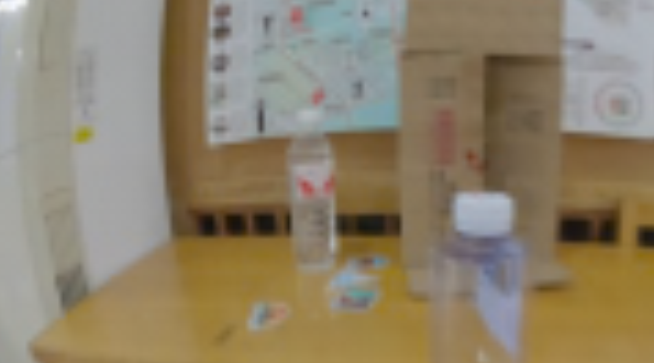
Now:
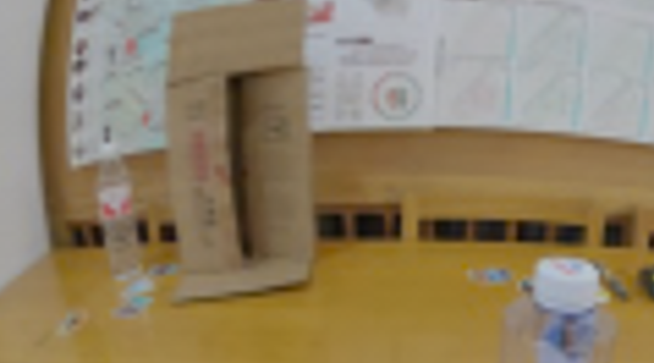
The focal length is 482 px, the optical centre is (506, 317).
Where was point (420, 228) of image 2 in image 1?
[636, 234]
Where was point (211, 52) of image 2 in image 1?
[459, 27]
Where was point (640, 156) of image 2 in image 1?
out of view
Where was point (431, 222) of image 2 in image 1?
[640, 231]
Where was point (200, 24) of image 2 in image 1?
out of view
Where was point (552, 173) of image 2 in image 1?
out of view
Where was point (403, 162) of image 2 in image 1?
[618, 169]
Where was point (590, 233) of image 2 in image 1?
out of view
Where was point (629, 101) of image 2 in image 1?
out of view
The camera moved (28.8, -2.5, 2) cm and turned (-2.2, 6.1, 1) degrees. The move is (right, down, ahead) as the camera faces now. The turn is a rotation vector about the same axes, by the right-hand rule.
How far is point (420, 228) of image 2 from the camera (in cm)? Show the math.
Same point in image 1: (636, 234)
Lens distortion: small
With the camera's turn undone = (636, 234) rotated by (2.2, -6.1, -1) degrees = (581, 215)
Shift in x = 581 - 420 = 161 px
Pixels from centre = 581 - 506 = 75 px
Depth = (focal length * move right - pixels from centre * move ahead) / shift = (482 * 28.8 - 75 * 2) / 161 = (13881.6 - 150) / 161 = 13731.6 / 161 = 85.3 cm
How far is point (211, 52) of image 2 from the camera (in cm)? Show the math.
Same point in image 1: (459, 27)
Lens distortion: too large to triangulate
Depth by eye: about 49.1 cm
